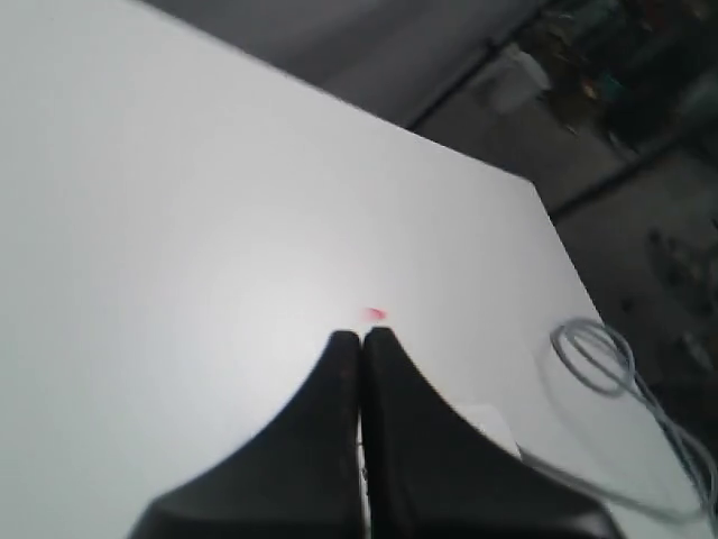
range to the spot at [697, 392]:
255.8 centimeters.
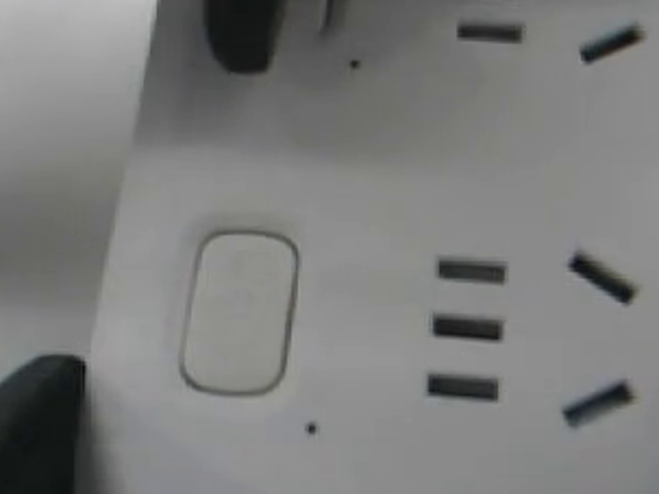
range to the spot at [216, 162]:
11.2 centimeters.
